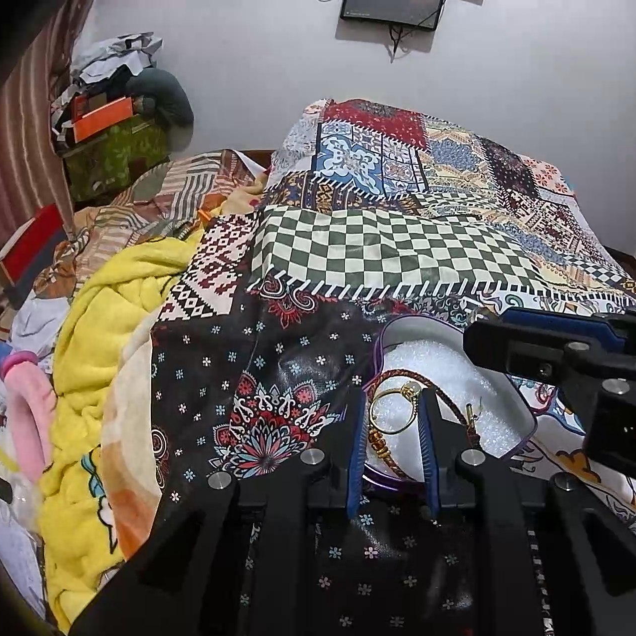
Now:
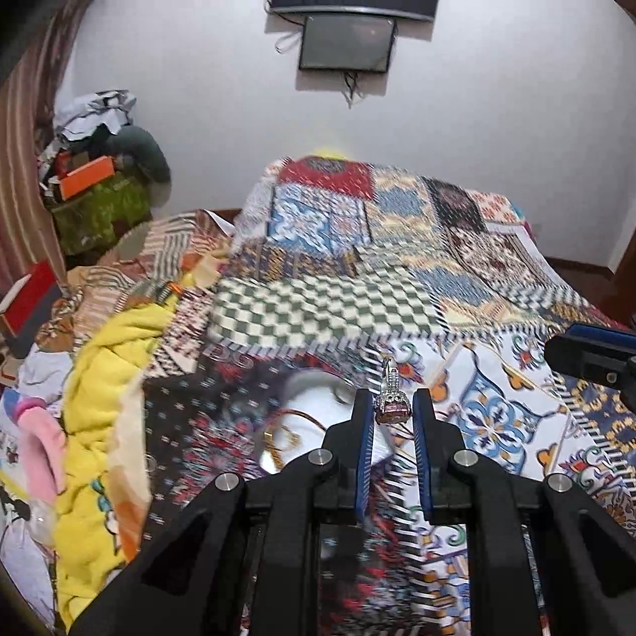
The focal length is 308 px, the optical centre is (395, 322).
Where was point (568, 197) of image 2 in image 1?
[603, 180]
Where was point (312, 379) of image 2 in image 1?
[412, 330]
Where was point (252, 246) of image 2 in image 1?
[297, 179]
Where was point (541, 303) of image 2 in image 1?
[612, 277]
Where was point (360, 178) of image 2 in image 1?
[412, 126]
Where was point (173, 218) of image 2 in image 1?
[197, 157]
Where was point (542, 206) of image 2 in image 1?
[577, 185]
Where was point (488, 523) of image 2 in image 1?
on the gripper
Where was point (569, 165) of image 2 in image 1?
[608, 149]
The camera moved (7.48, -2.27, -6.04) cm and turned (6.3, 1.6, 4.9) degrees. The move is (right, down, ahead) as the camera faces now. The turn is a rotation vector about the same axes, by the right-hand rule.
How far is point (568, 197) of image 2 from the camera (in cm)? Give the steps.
Match in image 1: (603, 180)
Lens distortion: too large to triangulate
Depth ≈ 159.7 cm
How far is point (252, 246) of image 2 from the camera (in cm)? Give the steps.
Match in image 1: (297, 179)
Lens distortion: too large to triangulate
Depth ≈ 48.6 cm
